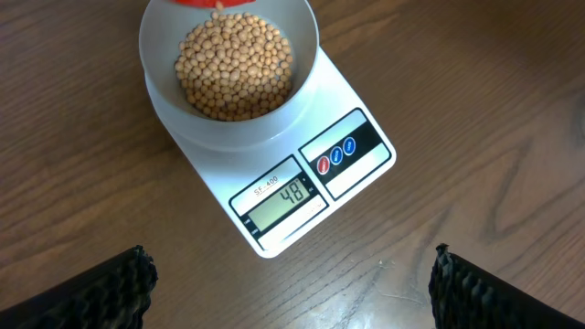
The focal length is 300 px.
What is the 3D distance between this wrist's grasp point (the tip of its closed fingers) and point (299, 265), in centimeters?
17.5

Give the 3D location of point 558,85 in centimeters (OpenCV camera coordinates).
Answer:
(27.4, -8.3, 30.6)

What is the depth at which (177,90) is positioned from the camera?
8.76 inches

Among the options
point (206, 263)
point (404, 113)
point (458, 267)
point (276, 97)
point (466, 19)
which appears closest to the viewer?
point (458, 267)

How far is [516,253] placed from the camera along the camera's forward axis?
278 millimetres

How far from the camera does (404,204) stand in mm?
276

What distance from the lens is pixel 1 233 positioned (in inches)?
9.68

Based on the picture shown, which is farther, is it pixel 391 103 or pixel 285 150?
pixel 391 103

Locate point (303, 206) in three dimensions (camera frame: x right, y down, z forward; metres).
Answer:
(0.007, 0.035, 0.252)

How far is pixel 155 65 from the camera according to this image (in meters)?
0.202

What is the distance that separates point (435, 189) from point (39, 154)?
0.359 metres

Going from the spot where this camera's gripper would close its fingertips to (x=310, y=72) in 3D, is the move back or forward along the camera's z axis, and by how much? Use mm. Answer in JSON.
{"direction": "forward", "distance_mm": 100}

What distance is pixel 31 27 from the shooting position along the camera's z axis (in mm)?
272

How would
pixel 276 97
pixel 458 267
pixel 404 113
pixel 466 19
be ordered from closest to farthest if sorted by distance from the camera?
pixel 458 267 < pixel 276 97 < pixel 404 113 < pixel 466 19

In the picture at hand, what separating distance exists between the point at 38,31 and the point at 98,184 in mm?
155

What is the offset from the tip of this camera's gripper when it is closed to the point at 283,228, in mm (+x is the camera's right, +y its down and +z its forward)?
(-8, 20, 153)

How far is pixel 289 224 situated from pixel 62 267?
0.193 metres

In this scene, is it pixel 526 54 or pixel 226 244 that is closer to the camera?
pixel 226 244

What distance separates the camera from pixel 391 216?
273 millimetres

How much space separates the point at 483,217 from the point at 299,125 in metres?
0.196

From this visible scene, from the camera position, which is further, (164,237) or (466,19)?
(466,19)

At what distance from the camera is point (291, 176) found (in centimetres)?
25.1

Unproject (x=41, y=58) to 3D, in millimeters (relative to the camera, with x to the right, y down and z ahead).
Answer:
(-232, -98, 269)

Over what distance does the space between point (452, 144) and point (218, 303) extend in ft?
0.854

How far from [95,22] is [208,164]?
18.2cm

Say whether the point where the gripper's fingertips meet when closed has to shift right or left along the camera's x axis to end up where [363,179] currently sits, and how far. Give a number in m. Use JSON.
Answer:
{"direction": "right", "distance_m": 0.061}

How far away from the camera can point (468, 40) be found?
0.305 metres
